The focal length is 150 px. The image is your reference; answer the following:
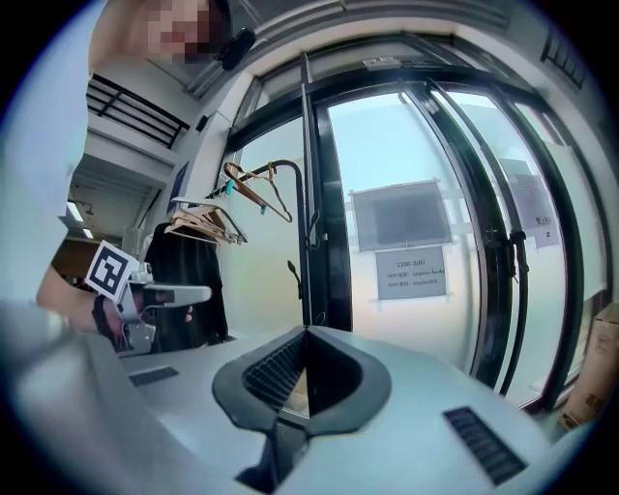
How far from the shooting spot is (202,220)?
490mm

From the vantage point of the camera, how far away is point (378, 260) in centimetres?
59.5

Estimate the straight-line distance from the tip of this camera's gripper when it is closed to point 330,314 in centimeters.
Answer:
57.1

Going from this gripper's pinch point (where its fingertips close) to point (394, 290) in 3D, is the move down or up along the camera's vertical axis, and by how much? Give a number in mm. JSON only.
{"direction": "down", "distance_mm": 117}

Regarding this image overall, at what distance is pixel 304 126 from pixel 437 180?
2.741 ft

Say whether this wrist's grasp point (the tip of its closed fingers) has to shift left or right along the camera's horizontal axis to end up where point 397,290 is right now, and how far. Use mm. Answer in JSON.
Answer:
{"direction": "right", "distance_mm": 369}

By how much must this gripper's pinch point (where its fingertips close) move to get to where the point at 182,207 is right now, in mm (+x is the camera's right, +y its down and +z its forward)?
(-424, -197, 283)

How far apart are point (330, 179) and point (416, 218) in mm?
463

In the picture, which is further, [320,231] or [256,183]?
[256,183]

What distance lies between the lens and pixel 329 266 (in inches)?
25.92

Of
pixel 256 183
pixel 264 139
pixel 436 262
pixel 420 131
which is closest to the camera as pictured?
pixel 436 262

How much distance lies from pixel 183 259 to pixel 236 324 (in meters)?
0.588

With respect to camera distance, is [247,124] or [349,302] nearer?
[349,302]

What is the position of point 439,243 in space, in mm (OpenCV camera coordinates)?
(541, -29, 493)

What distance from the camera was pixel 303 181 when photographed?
743 millimetres

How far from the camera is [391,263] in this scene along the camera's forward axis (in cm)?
57.0

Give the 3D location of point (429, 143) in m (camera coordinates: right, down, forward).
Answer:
(0.625, -0.557, 0.530)

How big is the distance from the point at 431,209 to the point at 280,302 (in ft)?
2.915

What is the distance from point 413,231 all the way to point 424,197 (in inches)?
6.72

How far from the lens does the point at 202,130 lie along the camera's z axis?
103.3 cm

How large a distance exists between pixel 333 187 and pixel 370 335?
73.4cm

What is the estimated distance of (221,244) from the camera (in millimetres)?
1069

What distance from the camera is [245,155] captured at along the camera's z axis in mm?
1224

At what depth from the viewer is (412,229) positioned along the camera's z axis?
1.800 feet

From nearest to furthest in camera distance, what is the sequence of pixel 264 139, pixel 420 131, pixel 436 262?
1. pixel 436 262
2. pixel 420 131
3. pixel 264 139

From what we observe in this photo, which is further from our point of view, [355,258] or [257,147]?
[257,147]

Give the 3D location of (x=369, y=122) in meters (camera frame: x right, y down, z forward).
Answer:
(0.364, -0.779, 0.683)
